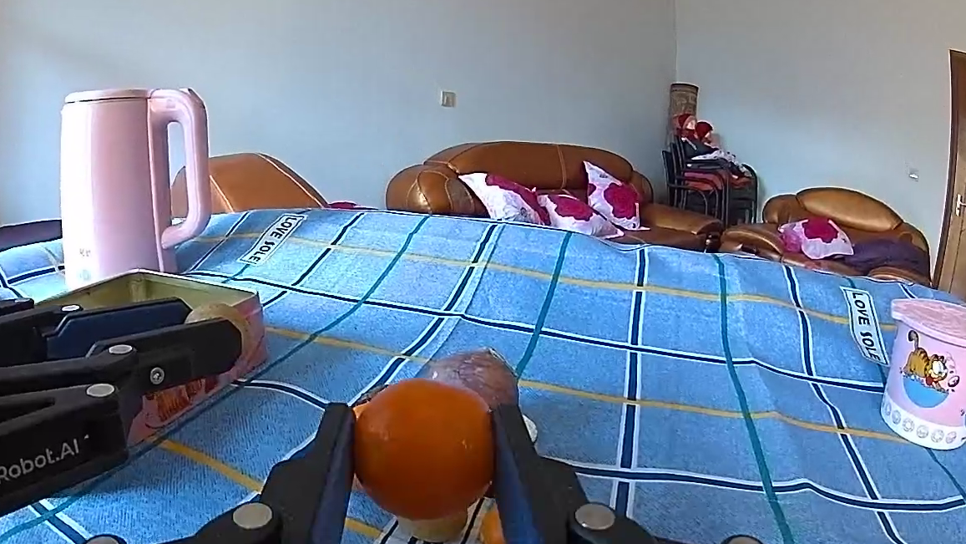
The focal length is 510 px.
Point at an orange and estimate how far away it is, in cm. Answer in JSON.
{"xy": [422, 434], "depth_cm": 10.2}
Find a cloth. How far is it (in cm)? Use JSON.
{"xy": [641, 352], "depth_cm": 35.8}
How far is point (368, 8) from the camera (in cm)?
248.1
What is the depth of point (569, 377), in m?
0.33
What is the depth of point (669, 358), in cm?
35.0
